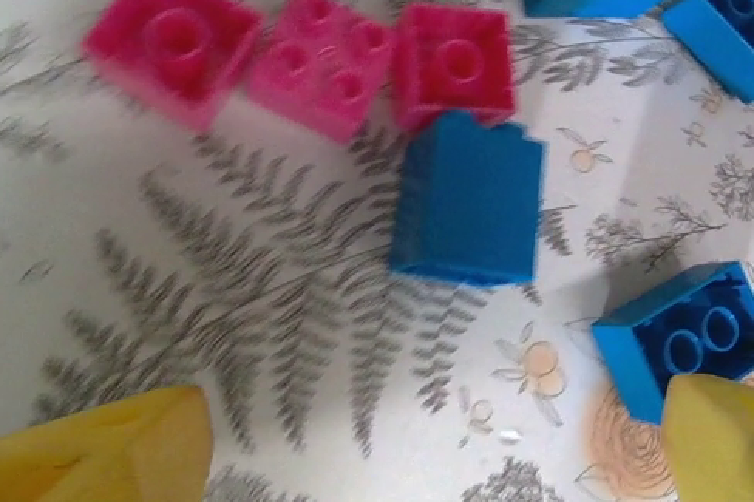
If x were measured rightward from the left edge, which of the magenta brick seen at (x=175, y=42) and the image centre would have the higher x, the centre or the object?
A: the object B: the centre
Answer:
B
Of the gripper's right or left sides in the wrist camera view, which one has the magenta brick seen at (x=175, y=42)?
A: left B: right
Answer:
A
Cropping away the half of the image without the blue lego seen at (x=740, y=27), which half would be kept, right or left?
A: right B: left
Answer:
A
